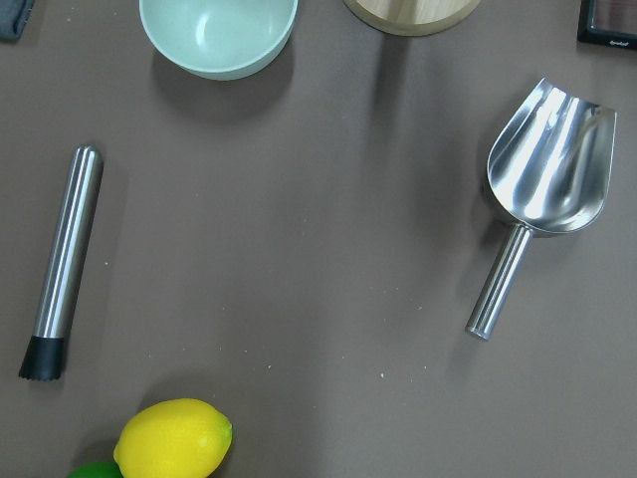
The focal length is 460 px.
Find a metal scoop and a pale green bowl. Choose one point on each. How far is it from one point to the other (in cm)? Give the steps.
Metal scoop: pixel (549, 161), depth ≈ 38.7 cm
Pale green bowl: pixel (217, 39), depth ≈ 43.3 cm
Difference in the image plane ≈ 31.5 cm
Depth difference = 43.3 - 38.7 = 4.6 cm
Straight-line distance = sqrt(difference in the image plane^2 + depth difference^2) = sqrt(31.5^2 + 4.6^2) = 31.8 cm
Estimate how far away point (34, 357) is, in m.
0.388
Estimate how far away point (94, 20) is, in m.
0.449
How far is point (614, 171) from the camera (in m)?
0.406
